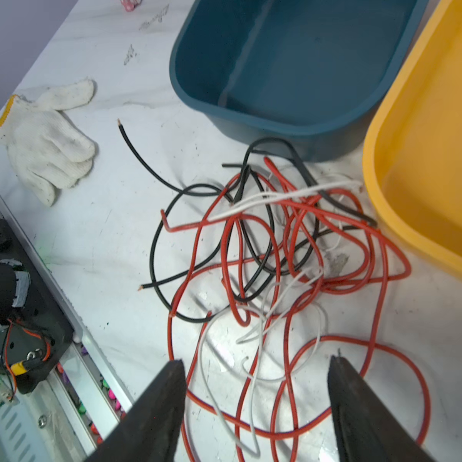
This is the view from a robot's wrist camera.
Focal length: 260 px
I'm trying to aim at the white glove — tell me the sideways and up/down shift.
Left: 23.7 centimeters; up: 2.3 centimeters
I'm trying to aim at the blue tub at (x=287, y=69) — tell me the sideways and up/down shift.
Right: 3.5 centimeters; up: 9.8 centimeters
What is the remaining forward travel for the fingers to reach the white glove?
Approx. 24.9 centimeters
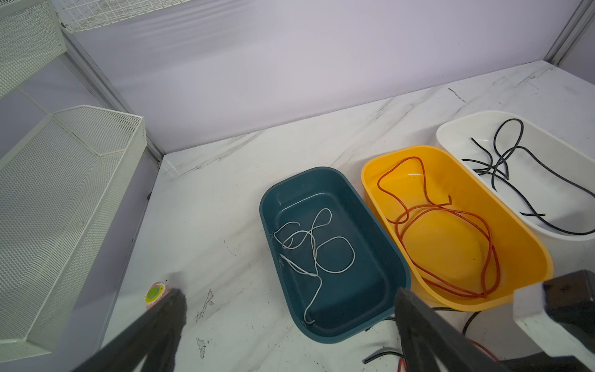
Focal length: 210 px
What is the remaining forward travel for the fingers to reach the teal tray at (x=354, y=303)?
Approx. 14.0 centimeters
